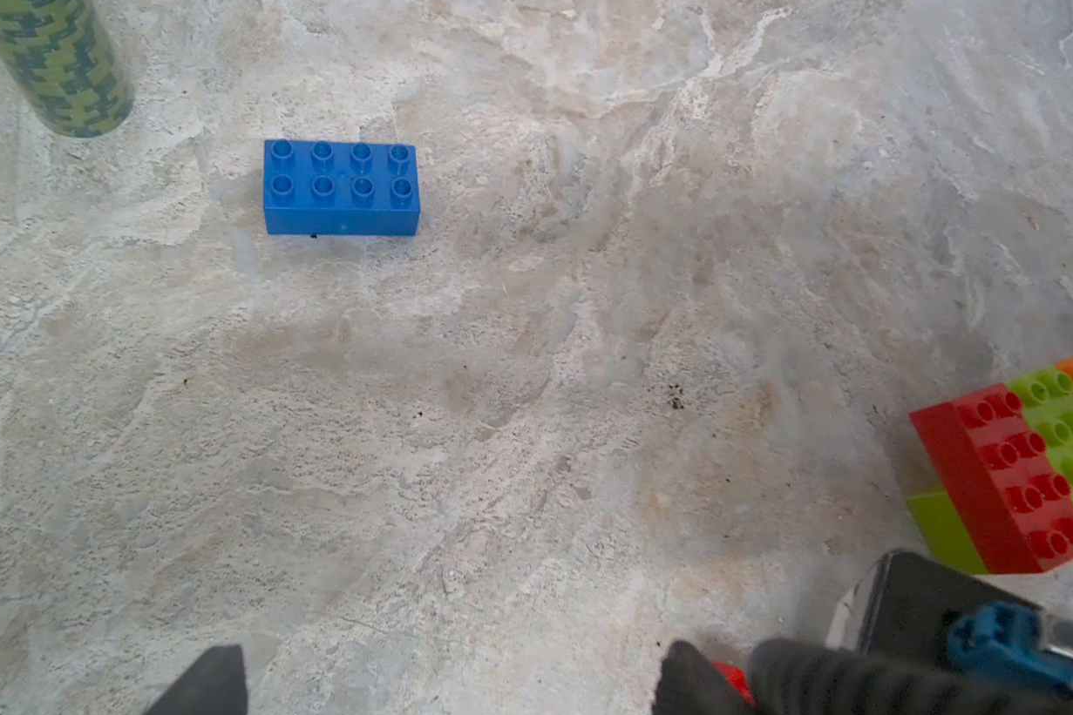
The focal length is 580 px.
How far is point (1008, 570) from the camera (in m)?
0.21
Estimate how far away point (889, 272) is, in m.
0.29
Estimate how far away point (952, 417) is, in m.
0.23
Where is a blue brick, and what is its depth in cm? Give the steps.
Pixel: (337, 188)
Edges: (263, 187), (418, 188)
Size in pixels = √((418 − 263)² + (188 − 187)²) = 155 px
Physical size ≈ 6.0 cm
Distance from the camera = focal length × physical size ÷ size in pixels = 580 × 6.0 ÷ 155 = 22.5 cm
